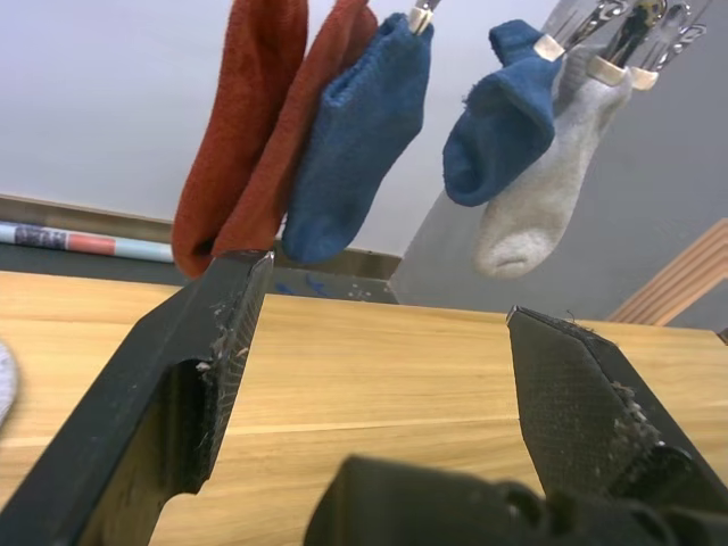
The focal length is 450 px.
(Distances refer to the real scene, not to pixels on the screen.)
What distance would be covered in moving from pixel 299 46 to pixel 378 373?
0.213 m

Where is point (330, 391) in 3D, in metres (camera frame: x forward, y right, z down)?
(0.294, -0.023, 0.077)

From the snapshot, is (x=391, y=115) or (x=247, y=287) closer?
(x=247, y=287)

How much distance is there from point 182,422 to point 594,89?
28.8cm

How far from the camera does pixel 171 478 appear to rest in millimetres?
66

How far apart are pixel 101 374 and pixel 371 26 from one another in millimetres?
205

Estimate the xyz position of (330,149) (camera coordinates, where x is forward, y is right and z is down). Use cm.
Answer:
(22.9, -1.8, -6.3)

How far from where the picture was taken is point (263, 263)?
3.50 inches

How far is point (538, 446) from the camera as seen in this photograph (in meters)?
0.087

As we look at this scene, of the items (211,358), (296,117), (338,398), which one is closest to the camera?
(211,358)

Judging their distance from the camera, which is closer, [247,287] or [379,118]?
[247,287]

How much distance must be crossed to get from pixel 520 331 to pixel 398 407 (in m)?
0.215

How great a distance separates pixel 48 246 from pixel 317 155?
1060mm

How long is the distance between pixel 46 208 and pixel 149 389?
114.2 centimetres

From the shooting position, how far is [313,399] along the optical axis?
28.5cm

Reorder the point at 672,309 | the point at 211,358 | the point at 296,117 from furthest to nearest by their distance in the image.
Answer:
1. the point at 672,309
2. the point at 296,117
3. the point at 211,358

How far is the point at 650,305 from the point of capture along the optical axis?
0.543 m

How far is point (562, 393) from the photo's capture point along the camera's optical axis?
0.265ft

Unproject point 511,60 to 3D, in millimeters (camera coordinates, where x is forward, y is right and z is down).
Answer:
(259, 85, -124)

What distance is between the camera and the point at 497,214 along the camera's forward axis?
0.318m

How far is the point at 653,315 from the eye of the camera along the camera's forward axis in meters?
0.544

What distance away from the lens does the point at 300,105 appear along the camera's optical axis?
0.680 ft

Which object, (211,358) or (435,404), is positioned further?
(435,404)
